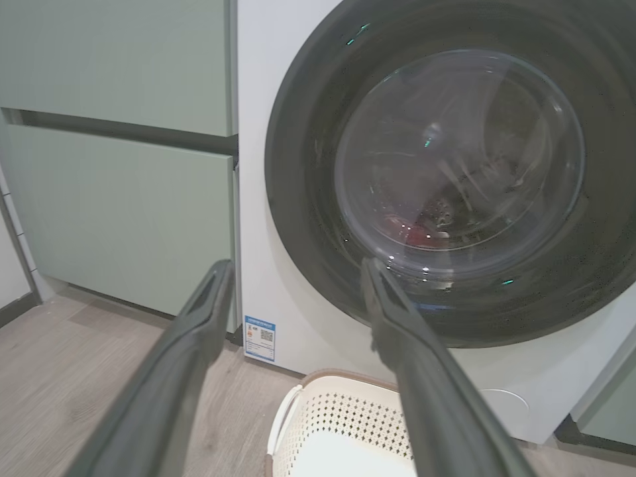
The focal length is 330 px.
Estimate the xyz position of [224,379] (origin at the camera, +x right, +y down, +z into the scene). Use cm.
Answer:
(-20.1, 30.6, 69.9)

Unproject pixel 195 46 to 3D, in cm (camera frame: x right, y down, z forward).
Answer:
(-17.0, -26.7, 43.1)

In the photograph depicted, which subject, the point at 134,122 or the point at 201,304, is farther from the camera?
the point at 134,122

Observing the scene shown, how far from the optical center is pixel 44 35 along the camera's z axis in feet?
1.63

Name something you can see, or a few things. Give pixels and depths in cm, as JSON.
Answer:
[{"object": "door", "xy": [301, 260], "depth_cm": 51.1}, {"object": "blue sticker", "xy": [258, 337], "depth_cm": 67.6}, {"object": "washing machine", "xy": [282, 165], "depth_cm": 44.5}]

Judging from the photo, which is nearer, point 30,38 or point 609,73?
point 609,73

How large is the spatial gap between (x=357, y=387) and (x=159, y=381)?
544 mm

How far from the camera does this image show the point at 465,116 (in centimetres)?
40.0

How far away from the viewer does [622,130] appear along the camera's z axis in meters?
0.33

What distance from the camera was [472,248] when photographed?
1.560ft

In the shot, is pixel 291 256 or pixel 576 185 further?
pixel 291 256

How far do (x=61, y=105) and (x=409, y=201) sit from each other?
63.7cm

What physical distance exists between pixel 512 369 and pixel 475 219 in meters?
0.27

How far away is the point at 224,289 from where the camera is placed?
92 millimetres

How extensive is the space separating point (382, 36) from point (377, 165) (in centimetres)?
16.4

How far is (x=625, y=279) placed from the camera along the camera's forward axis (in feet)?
1.24

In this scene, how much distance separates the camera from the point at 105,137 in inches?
22.15

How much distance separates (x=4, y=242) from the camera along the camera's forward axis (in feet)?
2.51
